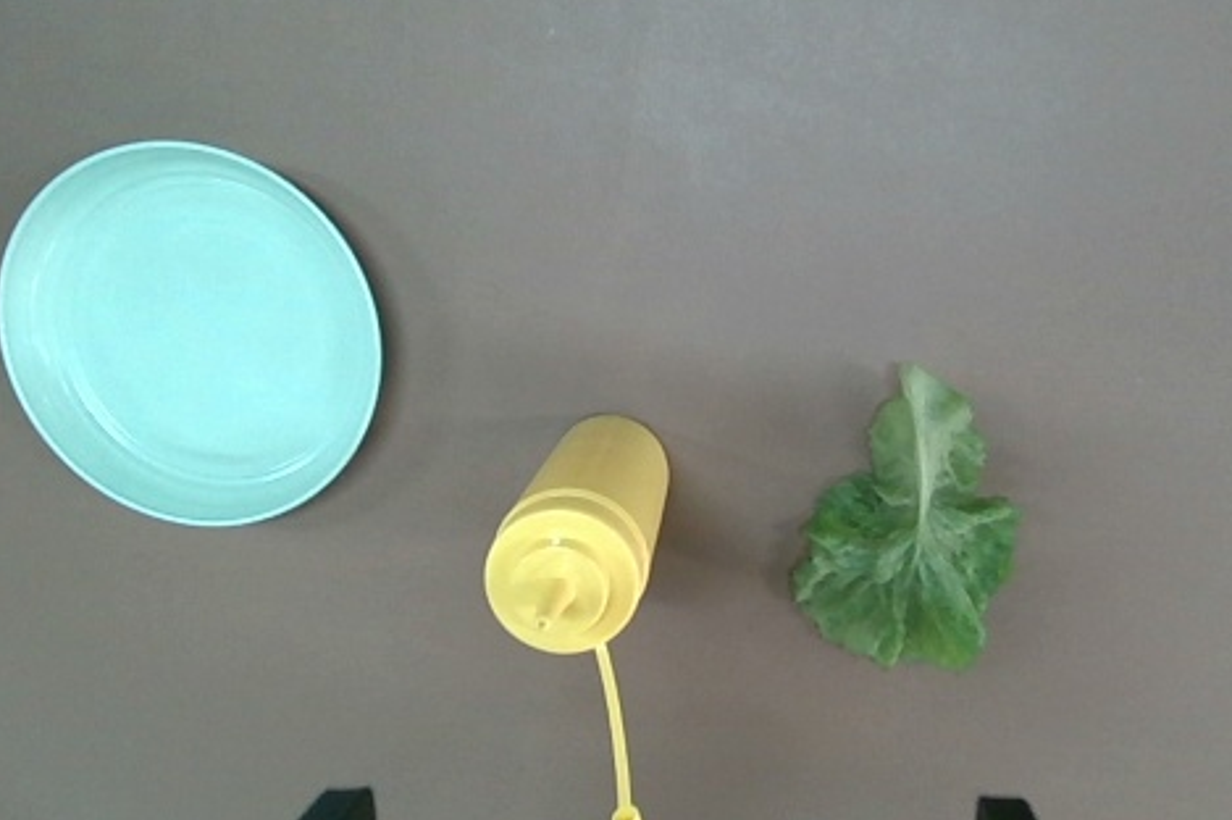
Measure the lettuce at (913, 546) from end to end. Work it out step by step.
True span ≈ 14.3 cm
Edges: (860, 654), (974, 426)
Span in pixels = √((974 - 860)² + (654 - 426)²) = 255 px
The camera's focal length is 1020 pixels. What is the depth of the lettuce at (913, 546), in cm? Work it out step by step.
Depth = focal length · true span / span in pixels = 1020 · 14.3 / 255 = 57.2 cm
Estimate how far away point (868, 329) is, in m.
0.538
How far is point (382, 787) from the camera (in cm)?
60.9
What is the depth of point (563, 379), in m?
0.547
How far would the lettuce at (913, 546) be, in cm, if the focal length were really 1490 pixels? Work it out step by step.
Depth = focal length · true span / span in pixels = 1490 · 14.3 / 255 = 83.6 cm
